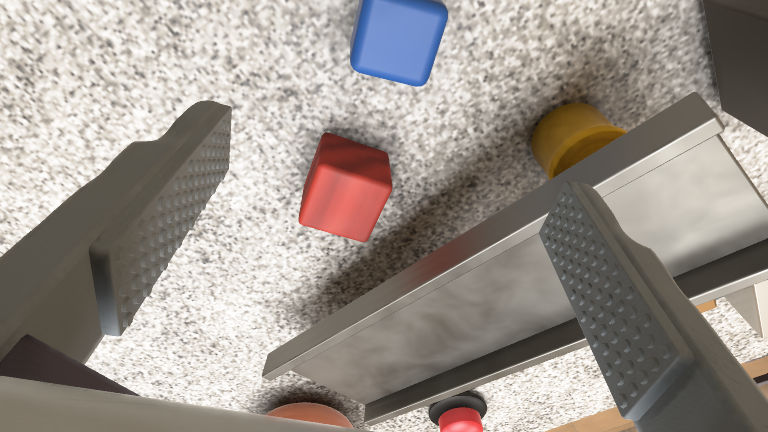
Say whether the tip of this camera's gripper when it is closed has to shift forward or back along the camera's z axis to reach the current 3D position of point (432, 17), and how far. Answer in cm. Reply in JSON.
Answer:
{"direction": "forward", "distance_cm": 13.5}

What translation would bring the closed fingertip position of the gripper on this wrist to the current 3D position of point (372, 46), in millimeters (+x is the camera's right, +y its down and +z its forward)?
(-12, -94, 143)

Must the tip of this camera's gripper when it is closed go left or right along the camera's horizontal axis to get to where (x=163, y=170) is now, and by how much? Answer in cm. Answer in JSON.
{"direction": "left", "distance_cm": 5.2}

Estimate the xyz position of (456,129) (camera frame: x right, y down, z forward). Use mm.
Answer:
(61, -73, 385)

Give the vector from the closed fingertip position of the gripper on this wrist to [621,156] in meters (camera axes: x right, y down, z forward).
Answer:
(0.125, -0.019, 0.103)

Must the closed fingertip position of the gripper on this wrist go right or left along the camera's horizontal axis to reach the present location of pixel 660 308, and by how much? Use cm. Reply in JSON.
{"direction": "right", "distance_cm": 5.6}

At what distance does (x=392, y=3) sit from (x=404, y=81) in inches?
1.93

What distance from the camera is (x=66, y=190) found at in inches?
15.73

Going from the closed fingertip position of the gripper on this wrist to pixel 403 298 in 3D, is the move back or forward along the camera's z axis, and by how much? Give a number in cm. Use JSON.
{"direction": "forward", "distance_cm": 19.1}

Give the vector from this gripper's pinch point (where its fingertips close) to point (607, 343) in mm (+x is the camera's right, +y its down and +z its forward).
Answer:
(49, 44, -36)

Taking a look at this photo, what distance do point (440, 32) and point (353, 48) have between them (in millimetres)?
56

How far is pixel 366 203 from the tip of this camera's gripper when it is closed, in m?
0.207

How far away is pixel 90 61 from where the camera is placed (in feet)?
1.108

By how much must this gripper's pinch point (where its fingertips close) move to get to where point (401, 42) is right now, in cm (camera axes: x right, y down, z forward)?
(0.7, -9.7, 14.3)

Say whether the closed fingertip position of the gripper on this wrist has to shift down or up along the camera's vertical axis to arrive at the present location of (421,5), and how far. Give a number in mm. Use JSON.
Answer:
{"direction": "up", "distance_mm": 115}

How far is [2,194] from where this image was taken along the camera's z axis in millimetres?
398

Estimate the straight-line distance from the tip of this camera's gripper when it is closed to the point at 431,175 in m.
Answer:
0.268

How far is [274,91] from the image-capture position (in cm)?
35.8

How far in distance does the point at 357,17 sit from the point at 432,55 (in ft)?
0.182

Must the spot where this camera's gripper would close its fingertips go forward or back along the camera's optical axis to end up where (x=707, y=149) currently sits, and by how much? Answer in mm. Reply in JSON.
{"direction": "forward", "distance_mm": 108}
